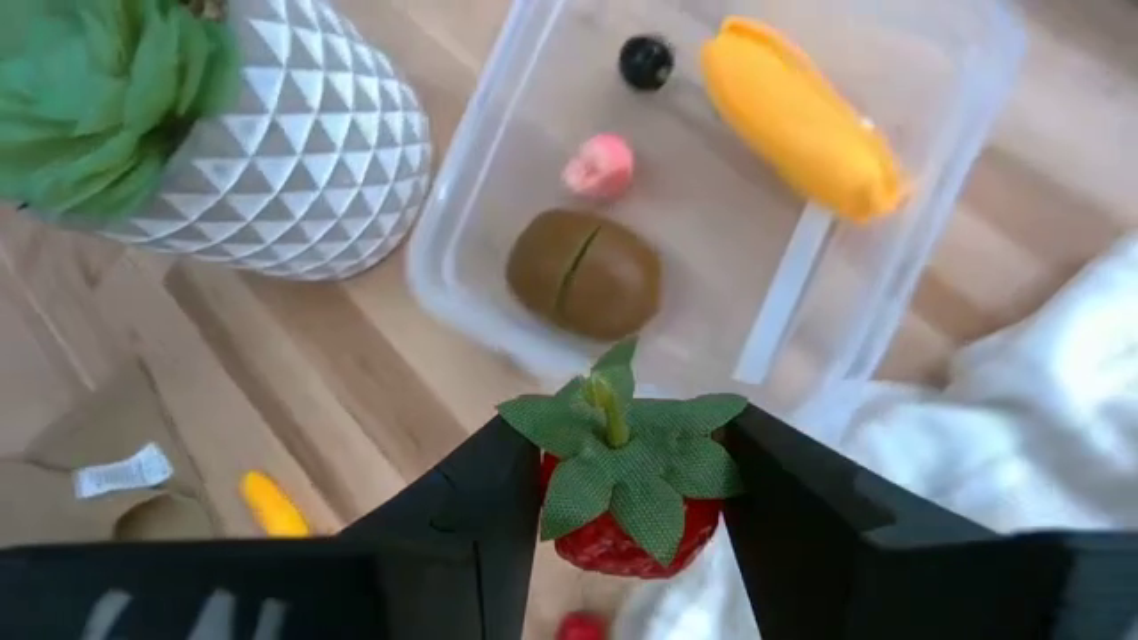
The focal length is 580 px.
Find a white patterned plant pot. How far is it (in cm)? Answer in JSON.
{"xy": [285, 160], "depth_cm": 21.4}
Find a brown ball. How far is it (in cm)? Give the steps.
Location: (584, 272)
Opposite edges: (518, 240), (657, 309)
Span in pixels = sqrt((657 - 518)^2 + (309 - 240)^2) = 155 px
Real span: about 6.3 cm
Distance = focal length * real span / span in pixels = 580 * 6.3 / 155 = 23.6 cm
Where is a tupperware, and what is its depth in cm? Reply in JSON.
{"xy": [534, 144], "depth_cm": 28.7}
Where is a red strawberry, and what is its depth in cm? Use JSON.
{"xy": [625, 498], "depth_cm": 8.5}
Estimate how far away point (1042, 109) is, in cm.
22.6
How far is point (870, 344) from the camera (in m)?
0.24
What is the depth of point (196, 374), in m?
0.34
